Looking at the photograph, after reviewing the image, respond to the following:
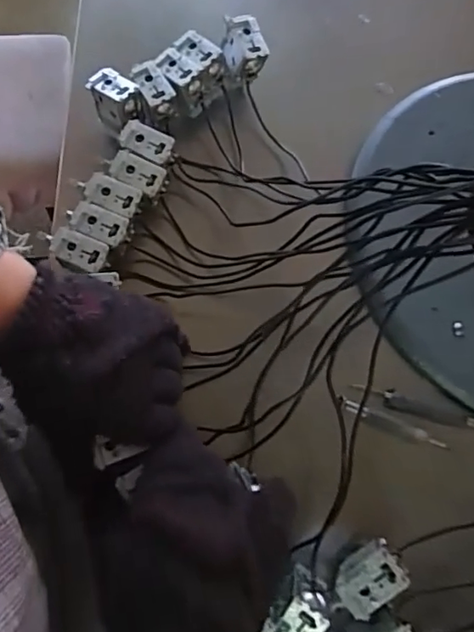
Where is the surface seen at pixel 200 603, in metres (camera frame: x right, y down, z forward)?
(-0.022, 0.143, 0.302)

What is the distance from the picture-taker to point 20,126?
705 millimetres

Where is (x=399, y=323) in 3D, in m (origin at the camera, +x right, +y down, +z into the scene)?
(0.120, 0.002, 0.452)

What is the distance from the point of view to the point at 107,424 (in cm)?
33.0

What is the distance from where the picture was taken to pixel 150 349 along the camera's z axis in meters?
0.328

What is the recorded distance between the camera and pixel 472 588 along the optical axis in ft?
1.307

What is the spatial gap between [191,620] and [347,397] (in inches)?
7.64

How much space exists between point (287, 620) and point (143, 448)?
124 mm

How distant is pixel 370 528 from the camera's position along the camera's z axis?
437 millimetres

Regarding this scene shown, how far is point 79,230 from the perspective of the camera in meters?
0.369

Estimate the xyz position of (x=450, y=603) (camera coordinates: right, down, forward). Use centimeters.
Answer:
(12.8, 17.5, 39.7)

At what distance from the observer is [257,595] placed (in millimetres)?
316

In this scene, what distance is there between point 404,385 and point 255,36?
0.952 ft

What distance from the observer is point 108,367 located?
30.7 centimetres

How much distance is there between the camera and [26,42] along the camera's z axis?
2.435 feet

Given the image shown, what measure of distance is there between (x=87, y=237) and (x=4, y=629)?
0.744 feet

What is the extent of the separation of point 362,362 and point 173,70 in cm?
26.5

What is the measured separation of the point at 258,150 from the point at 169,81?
104mm
